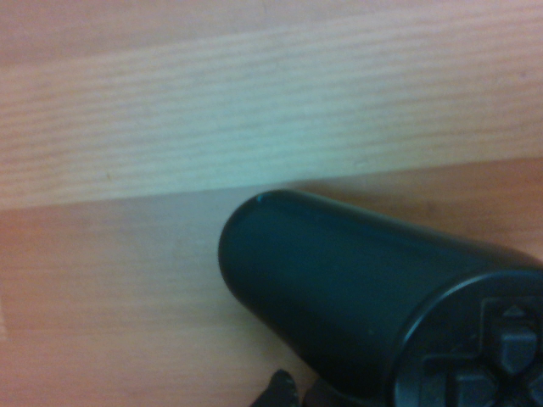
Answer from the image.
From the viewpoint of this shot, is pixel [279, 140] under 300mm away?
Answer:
yes
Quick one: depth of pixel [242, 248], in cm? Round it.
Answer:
13
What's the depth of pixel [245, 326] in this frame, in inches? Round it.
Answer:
6
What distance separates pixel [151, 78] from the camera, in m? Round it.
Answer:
0.15
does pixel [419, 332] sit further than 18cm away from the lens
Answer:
no
